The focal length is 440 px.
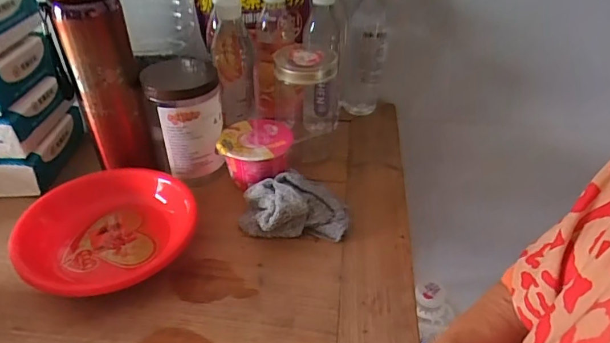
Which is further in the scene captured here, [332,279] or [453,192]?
[453,192]

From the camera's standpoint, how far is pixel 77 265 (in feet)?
1.602

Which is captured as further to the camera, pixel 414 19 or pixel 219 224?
pixel 414 19

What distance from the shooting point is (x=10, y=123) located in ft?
1.771

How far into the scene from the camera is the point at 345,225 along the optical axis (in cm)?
53.9

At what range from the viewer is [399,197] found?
0.611 metres

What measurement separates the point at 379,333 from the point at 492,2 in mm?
638

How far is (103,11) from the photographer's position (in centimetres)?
49.6

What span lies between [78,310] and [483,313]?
0.387m

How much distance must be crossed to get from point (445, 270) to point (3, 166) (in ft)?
3.049

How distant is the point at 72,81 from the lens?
526 mm

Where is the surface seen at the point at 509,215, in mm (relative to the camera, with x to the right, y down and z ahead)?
(468, 100, 1016)

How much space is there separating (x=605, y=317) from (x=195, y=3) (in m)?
0.687

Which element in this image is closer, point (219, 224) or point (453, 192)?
point (219, 224)

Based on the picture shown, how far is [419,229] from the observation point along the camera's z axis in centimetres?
100.3

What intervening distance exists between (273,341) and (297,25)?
476 mm

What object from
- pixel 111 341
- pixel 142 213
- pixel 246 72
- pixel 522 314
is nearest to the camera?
pixel 522 314

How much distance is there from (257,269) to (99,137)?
0.867ft

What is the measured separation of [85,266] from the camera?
1.596 feet

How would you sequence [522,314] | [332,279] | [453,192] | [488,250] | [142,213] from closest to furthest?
1. [522,314]
2. [332,279]
3. [142,213]
4. [453,192]
5. [488,250]

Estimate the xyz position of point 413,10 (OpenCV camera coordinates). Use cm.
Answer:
(17.3, -25.7, 70.9)

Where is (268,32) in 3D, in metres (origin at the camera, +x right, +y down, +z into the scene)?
(-0.056, -0.214, 0.686)

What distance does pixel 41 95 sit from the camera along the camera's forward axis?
0.585 meters
